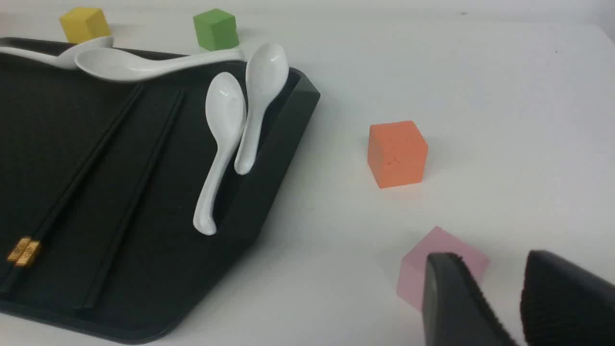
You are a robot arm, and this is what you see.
ok so the tray seen at (x=48, y=120) and the pink cube seen at (x=447, y=245), which one is further away from the camera in this shot
Answer:
The tray lies farther out.
Does pixel (x=333, y=264) appear deeper in the image than pixel (x=456, y=117)?
Answer:
no
Ranking pixel (x=316, y=123) and pixel (x=380, y=72) by distance from the camera, which comes out farther?
Answer:
Pixel (x=380, y=72) is the more distant one.
Give me the depth of pixel (x=154, y=133). Round it.
Answer:
Close to 36 cm.
the camera and pixel (x=557, y=263) less than 20 cm apart?
Answer:
yes
What's the depth to pixel (x=59, y=276)? Round it.
Answer:
26 cm.
Measure the tray seen at (x=48, y=120) to the pink cube seen at (x=447, y=245), straight line. Round it.
Answer:
approx 34 cm
